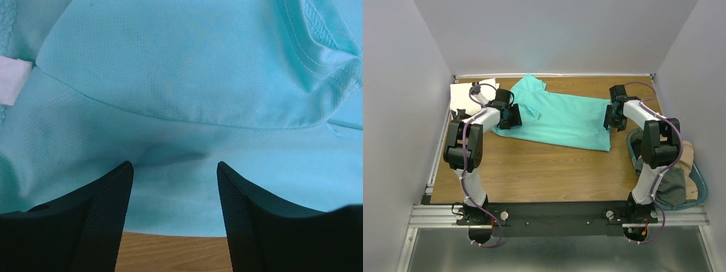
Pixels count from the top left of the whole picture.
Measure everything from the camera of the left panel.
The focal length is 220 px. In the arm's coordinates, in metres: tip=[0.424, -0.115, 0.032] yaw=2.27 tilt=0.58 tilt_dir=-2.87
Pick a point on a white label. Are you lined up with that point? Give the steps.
White label: at (11, 79)
Going straight down, the gripper lands at: (169, 158)
Error right in the image ≈ -0.086 m
Error up in the image ≈ 0.059 m
Image right, in the arm's axes = (cos(yaw), sin(yaw)) = (cos(2.27), sin(2.27)) = (-0.644, 0.765)
Image up, in the arm's axes = (-sin(yaw), cos(yaw)) = (-0.765, -0.644)
Move = error right × image right + error up × image up = -0.086 × (-0.644, 0.765) + 0.059 × (-0.765, -0.644) = (0.010, -0.104) m
New position = tip + move = (0.424, -0.115) + (0.010, -0.104) = (0.434, -0.219) m
Length of the move = √(0.010² + (-0.104)²) = 0.104 m
Lined up (within 0.02 m)? 0.104 ≥ 0.02, so no
